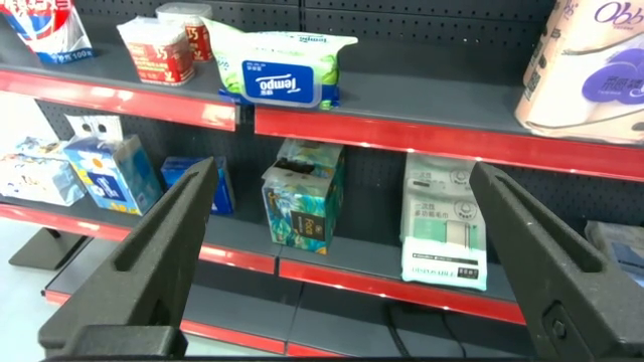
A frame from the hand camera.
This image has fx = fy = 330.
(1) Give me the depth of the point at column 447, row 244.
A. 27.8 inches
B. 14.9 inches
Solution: A
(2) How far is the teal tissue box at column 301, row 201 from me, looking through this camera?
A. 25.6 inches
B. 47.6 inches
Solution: A
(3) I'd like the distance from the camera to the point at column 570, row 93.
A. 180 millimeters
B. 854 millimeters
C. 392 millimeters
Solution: C
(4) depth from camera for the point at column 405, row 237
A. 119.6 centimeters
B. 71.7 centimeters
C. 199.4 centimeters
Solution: B
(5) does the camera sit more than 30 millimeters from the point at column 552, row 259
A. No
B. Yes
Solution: B
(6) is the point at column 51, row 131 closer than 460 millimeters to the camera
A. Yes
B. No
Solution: B
